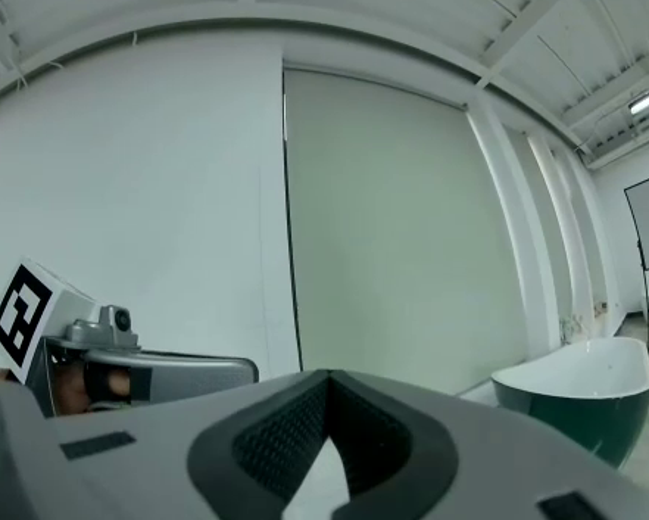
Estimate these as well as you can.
what depth is the spot at (x=230, y=314) at
698 millimeters
Of the spot at (x=339, y=127) and the spot at (x=199, y=338), which is a longer way from the camera?
the spot at (x=339, y=127)
Which is closer to the camera if you compare the spot at (x=140, y=226) and the spot at (x=455, y=218)?
the spot at (x=140, y=226)
In this picture, how far from the camera is the spot at (x=290, y=97)?
1148 millimeters
is the camera less than 500 millimeters away from the spot at (x=386, y=148)
Reply YES or NO.
NO
If I drew a straight line from the spot at (x=386, y=148) to the spot at (x=230, y=314), how long would it be?
1221 millimeters
